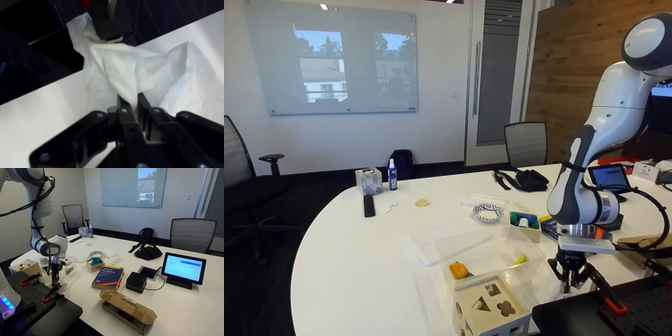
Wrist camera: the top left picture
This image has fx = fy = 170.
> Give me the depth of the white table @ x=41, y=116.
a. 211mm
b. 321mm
a
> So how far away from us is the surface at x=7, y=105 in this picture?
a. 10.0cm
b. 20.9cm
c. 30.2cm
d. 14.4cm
b
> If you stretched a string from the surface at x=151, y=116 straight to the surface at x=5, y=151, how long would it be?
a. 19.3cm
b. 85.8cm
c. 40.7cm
a
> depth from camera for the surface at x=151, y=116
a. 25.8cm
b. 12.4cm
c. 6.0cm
b
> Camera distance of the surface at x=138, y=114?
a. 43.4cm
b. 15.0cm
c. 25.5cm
b
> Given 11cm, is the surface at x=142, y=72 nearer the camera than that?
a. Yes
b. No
b
